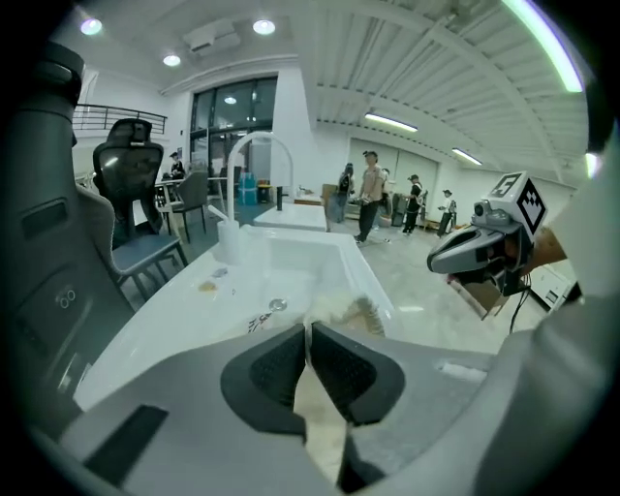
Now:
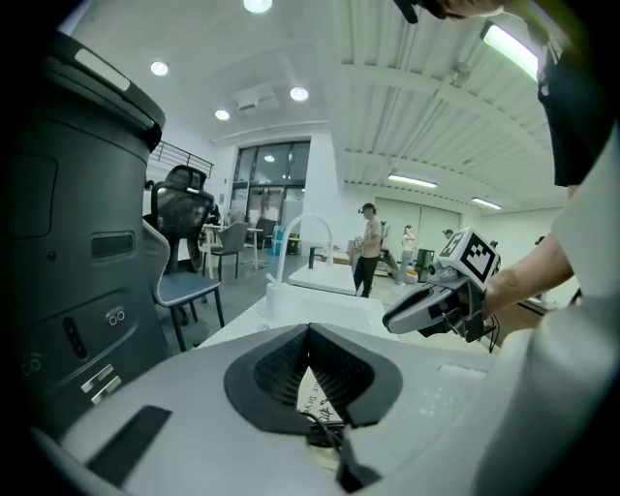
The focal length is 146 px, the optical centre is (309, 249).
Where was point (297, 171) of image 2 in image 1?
[263, 111]
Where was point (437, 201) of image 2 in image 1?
[416, 148]
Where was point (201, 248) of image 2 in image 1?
[162, 208]
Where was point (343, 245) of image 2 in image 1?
[317, 189]
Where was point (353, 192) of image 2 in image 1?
[326, 131]
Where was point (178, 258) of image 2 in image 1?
[135, 222]
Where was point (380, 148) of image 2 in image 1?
[357, 84]
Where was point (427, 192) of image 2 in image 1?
[406, 136]
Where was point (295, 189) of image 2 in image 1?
[262, 131]
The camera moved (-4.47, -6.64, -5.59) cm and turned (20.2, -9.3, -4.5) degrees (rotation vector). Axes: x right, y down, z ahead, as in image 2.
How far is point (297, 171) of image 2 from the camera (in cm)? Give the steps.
Match in image 1: (263, 111)
Lens distortion: too large to triangulate
Depth ≈ 491.6 cm
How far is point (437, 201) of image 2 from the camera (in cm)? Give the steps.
Match in image 1: (416, 148)
Lens distortion: too large to triangulate
Depth ≈ 374.3 cm
